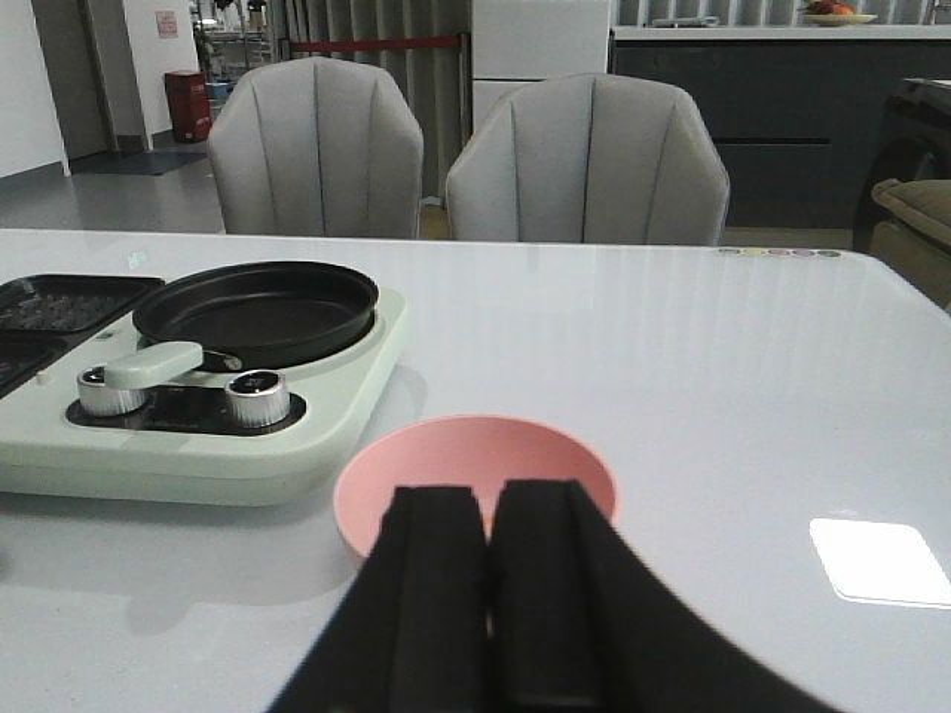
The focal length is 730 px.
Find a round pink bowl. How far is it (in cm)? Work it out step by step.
Location: (477, 452)
Edges: (333, 498), (598, 456)
Size in pixels = √((598 − 333)² + (498 − 456)²) = 268 px
Physical size ≈ 13.0 cm
Distance = focal length × physical size ÷ size in pixels = 730 × 13.0 ÷ 268 = 35.4 cm
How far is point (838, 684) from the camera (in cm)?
30.8
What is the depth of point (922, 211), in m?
1.426
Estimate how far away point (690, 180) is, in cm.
120.9
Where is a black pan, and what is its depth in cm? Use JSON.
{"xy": [259, 315], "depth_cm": 54.5}
